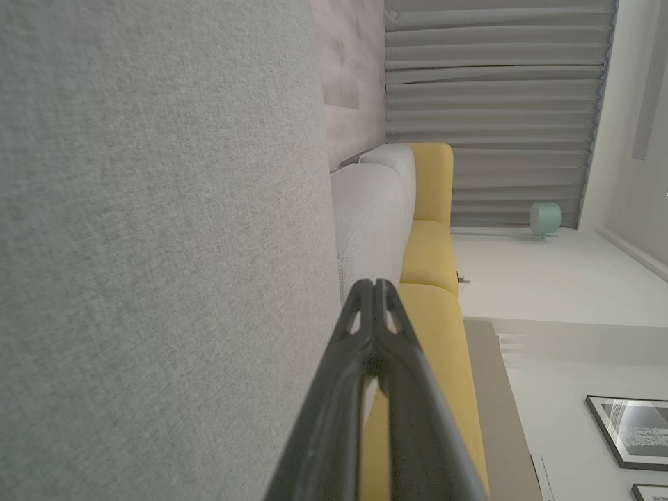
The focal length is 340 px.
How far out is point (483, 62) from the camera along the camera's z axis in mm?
3096

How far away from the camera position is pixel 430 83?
328.0 cm

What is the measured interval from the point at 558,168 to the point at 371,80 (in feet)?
6.961

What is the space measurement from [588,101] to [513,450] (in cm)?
334.1

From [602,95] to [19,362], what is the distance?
13.301 feet

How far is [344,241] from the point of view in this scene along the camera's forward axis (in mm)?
664

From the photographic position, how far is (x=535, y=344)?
1903 mm

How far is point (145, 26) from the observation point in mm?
143

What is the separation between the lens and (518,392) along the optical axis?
169.8cm

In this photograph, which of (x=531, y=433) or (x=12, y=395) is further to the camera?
(x=531, y=433)

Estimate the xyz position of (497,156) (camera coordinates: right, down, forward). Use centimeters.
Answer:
(167.3, -97.1, 334.3)

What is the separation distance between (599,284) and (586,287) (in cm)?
12.9

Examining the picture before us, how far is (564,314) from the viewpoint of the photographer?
1.890m

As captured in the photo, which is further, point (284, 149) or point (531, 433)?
point (531, 433)

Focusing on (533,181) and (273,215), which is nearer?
(273,215)

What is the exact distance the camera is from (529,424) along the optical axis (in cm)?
150.9

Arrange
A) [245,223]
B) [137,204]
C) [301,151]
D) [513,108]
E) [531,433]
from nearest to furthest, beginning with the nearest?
[137,204], [245,223], [301,151], [531,433], [513,108]

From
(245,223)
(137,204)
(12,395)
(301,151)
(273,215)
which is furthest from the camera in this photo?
(301,151)

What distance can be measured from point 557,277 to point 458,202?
148.7 centimetres

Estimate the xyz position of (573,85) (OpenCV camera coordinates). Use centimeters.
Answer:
(223.4, -156.4, 296.2)

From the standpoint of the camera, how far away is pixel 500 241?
3.175m

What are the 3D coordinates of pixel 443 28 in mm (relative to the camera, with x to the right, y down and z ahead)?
(1011, -2065, 3090)

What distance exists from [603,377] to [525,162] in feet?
7.566
